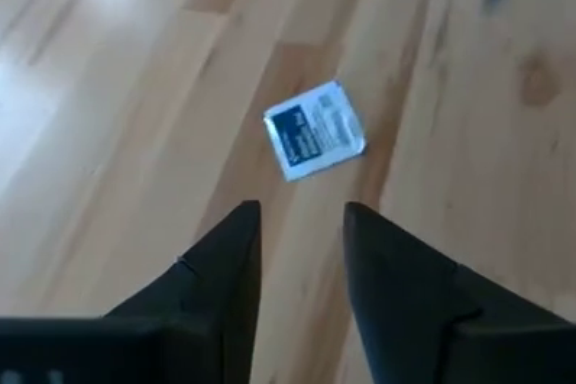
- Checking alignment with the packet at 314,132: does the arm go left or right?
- right
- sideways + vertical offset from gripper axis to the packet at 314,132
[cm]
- right 1.6 centimetres / down 2.7 centimetres
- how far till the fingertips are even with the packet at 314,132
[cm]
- 15.3 centimetres
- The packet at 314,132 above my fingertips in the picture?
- yes
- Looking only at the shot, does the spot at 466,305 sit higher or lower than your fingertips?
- lower
